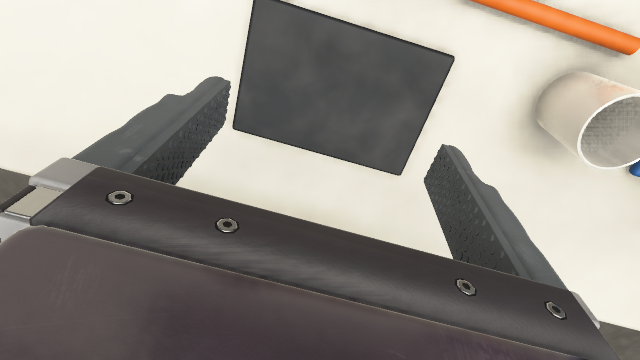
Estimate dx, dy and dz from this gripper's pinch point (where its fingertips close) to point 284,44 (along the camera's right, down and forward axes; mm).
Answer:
(-41, -107, 157)

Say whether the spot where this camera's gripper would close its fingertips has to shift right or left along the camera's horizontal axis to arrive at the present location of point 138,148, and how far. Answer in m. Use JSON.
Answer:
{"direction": "left", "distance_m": 0.059}

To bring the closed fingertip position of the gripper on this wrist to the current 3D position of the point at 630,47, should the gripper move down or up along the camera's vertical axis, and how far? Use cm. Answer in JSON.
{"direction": "up", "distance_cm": 9.6}

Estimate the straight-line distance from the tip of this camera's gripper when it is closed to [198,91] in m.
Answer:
0.07

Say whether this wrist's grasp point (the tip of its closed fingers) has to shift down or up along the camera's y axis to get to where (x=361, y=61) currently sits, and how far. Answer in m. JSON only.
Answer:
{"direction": "up", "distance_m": 0.092}

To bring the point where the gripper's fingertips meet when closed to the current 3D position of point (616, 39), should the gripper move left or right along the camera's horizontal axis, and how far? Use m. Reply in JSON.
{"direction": "right", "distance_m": 0.259}

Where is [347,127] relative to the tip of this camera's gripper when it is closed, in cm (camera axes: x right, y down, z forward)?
(2.3, -3.2, 19.6)

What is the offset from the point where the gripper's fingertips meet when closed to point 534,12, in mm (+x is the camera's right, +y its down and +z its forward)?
(181, -123, 125)

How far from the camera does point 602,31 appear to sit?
31.4 centimetres

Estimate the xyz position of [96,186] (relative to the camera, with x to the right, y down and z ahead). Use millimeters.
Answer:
(-43, 1, 68)

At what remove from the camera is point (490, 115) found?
0.37 meters

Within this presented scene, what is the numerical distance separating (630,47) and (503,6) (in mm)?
125

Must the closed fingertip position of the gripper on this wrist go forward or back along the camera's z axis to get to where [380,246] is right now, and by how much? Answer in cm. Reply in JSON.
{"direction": "back", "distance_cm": 10.7}

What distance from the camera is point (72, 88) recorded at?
38.3 centimetres

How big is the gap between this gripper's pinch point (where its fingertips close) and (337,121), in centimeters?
19.8

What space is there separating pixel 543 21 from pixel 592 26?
43 mm

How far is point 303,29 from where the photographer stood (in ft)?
1.09

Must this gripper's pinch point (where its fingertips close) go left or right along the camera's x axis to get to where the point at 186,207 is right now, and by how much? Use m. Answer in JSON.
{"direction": "left", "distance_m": 0.033}

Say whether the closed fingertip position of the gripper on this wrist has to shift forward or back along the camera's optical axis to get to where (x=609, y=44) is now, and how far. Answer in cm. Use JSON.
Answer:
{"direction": "forward", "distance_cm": 13.6}
